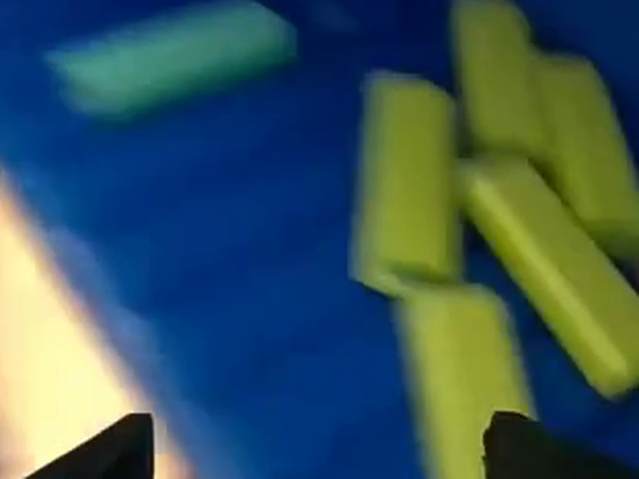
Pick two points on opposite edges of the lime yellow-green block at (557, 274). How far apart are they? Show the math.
True span: about 2.8 cm
Edge pixels: (528, 298), (596, 245)
Span in the image = sqrt((596 - 528)^2 + (298 - 245)^2) = 86 px
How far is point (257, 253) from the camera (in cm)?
20.7
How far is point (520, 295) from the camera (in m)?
0.207
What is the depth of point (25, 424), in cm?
19.6
